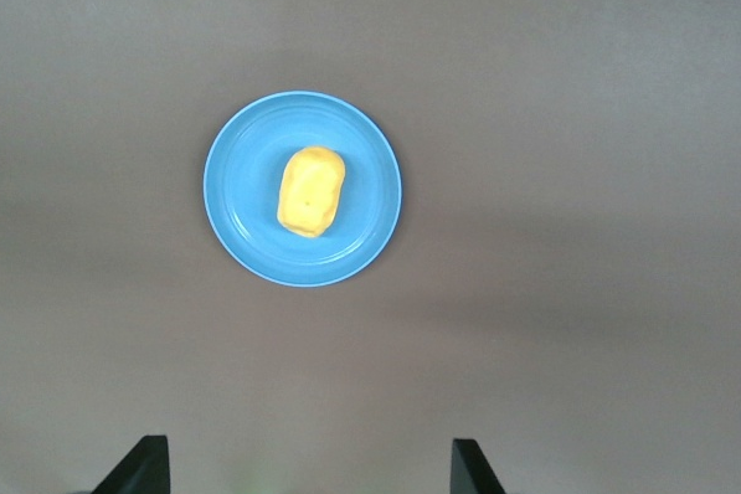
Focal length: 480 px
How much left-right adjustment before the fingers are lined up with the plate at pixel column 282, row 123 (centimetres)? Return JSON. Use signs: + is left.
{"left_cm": 5.0}
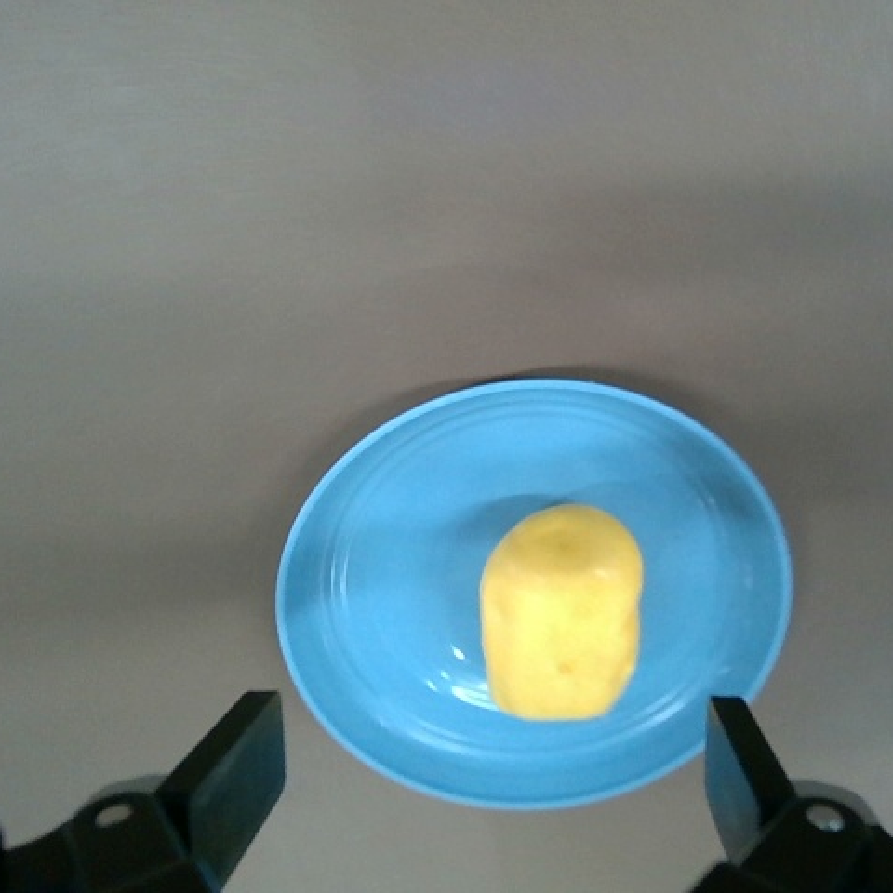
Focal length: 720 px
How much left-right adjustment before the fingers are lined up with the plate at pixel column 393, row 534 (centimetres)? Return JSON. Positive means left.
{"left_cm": 4.9}
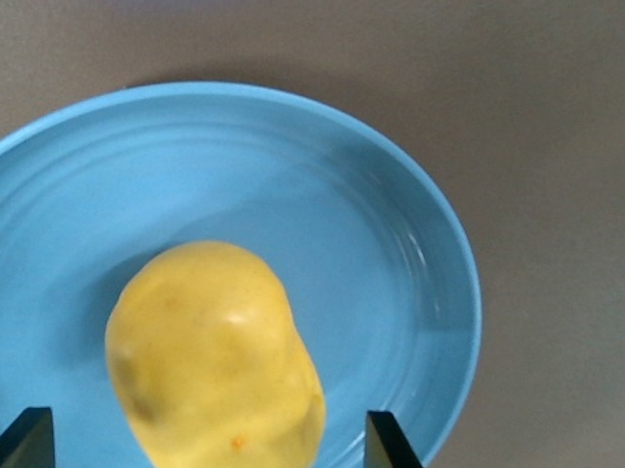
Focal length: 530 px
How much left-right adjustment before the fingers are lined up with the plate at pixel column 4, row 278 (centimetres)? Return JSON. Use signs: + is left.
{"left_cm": 6.8}
